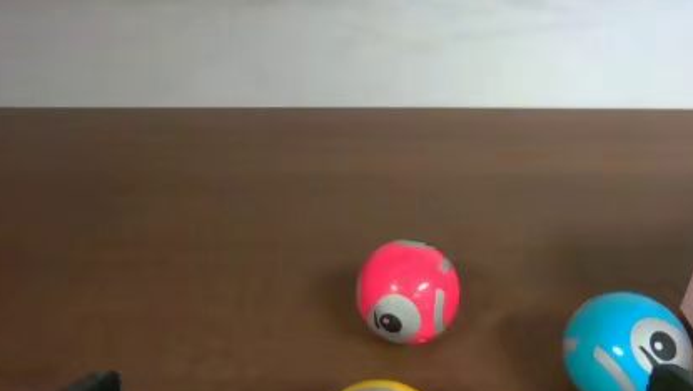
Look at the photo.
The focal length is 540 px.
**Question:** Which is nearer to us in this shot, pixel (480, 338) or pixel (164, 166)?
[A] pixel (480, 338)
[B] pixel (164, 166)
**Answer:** [A]

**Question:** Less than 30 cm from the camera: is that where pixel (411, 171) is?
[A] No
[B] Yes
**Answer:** [A]

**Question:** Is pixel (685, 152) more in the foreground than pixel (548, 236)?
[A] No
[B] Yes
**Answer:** [A]

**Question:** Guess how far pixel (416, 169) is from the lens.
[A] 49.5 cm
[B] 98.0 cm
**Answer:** [A]

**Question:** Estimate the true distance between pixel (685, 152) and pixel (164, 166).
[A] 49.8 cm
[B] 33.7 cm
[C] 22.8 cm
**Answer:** [A]

